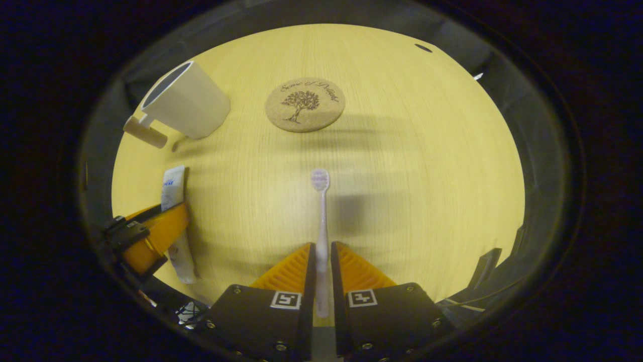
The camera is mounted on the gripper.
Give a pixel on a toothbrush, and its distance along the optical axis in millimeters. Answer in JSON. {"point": [322, 253], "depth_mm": 134}
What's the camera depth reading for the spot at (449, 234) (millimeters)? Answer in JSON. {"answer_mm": 137}
